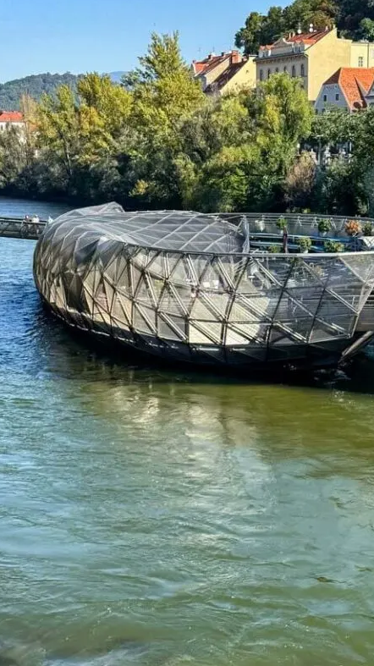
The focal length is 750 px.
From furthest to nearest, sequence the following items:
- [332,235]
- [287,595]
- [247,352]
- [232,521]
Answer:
[332,235]
[247,352]
[232,521]
[287,595]

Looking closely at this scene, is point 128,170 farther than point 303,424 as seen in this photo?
Yes

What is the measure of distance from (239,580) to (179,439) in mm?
6780

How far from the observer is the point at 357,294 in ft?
70.8

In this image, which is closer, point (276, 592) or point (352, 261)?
point (276, 592)

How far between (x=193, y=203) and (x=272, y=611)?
50.5 metres

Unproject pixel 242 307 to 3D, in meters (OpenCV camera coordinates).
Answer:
(1.68, -0.77, 22.81)

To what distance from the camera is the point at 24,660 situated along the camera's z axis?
1030 centimetres

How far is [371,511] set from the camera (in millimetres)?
14592

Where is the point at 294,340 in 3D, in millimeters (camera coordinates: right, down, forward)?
(3222, 229, 22556)

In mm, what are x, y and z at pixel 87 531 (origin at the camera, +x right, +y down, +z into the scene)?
(-1845, 3691, 13951)

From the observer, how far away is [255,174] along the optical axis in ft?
176

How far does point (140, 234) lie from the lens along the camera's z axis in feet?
95.9

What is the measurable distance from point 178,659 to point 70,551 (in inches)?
141

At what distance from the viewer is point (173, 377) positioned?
2420 cm

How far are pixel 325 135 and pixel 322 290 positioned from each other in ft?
119

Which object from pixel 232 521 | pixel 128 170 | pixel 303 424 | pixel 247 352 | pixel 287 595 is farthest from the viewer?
pixel 128 170

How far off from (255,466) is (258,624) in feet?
19.9

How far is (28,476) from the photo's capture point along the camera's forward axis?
16.4m

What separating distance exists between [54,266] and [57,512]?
17.3 m

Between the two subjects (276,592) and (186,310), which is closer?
(276,592)

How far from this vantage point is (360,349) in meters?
24.4

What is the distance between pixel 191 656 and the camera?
34.0ft
